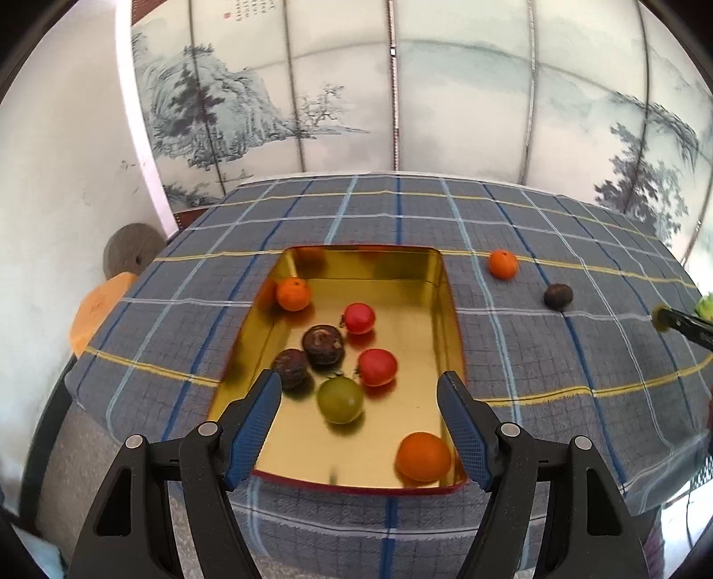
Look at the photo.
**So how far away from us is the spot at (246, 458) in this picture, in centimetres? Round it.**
7

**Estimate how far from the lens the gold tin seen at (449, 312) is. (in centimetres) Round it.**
23

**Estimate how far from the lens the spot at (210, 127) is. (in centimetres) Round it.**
102

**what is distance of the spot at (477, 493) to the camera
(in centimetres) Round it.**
15

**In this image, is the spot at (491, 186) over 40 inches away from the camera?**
no

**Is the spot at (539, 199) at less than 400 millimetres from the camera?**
no

